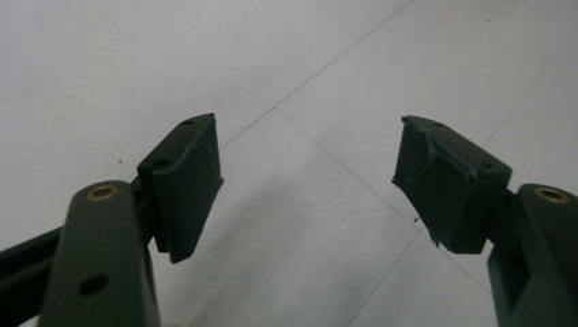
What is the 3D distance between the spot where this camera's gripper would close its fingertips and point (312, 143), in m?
0.041

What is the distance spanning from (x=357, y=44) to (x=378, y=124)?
57 millimetres

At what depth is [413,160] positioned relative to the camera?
99 millimetres

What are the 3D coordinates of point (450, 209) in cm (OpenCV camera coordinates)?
(4.5, 1.3, 8.2)

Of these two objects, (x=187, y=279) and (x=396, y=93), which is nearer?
(x=187, y=279)

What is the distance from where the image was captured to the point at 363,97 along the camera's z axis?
162 millimetres

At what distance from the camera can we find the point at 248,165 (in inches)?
5.57

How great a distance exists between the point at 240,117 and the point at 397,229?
9.3 centimetres

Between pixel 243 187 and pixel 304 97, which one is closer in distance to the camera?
pixel 243 187

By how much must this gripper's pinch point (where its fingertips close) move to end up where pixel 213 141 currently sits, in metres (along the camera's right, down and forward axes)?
(-0.031, -0.003, -0.006)

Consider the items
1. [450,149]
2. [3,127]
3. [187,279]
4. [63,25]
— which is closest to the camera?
[450,149]

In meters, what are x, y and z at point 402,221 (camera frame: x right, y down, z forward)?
(0.051, 0.026, 0.134)

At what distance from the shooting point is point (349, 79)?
0.167 meters

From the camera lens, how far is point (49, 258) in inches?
2.61

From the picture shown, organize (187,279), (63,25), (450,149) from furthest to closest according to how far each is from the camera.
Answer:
(63,25) → (187,279) → (450,149)

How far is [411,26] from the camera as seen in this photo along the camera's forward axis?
188 millimetres

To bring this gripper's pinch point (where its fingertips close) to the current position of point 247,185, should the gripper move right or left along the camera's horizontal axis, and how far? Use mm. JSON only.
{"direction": "left", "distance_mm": 24}

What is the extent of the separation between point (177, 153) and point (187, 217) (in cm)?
1.8

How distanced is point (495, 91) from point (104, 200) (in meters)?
0.196

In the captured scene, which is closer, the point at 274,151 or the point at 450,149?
the point at 450,149

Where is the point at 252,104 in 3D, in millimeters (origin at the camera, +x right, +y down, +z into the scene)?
(-19, -31, 156)

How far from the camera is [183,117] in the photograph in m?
0.150

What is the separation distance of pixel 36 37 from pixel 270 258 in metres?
0.181

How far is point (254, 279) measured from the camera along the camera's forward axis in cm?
12.0

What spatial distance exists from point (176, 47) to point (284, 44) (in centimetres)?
6.3

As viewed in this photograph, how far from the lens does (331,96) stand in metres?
0.161

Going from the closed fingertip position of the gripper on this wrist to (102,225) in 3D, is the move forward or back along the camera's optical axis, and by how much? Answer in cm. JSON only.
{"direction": "back", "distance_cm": 4.4}
